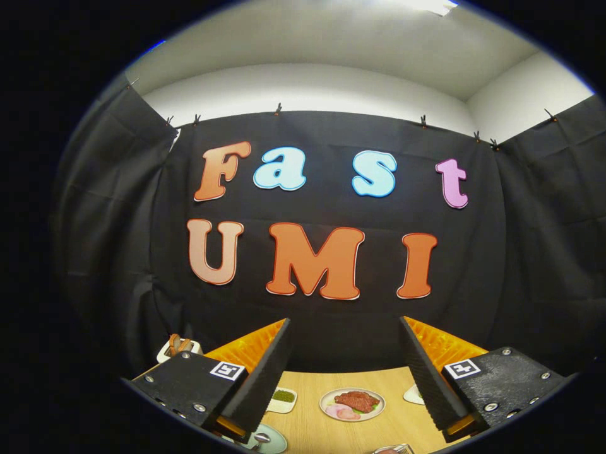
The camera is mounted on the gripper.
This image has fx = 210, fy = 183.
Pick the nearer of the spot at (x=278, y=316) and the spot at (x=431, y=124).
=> The spot at (x=278, y=316)
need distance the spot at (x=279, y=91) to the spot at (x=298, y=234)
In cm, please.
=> Approx. 142.6 centimeters
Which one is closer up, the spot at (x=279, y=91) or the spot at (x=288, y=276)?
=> The spot at (x=288, y=276)
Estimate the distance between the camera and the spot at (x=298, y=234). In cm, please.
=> Approx. 79.6 centimeters
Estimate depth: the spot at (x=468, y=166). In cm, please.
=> Approx. 76.9 centimeters
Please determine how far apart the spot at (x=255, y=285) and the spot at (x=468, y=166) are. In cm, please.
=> Approx. 120.7 centimeters
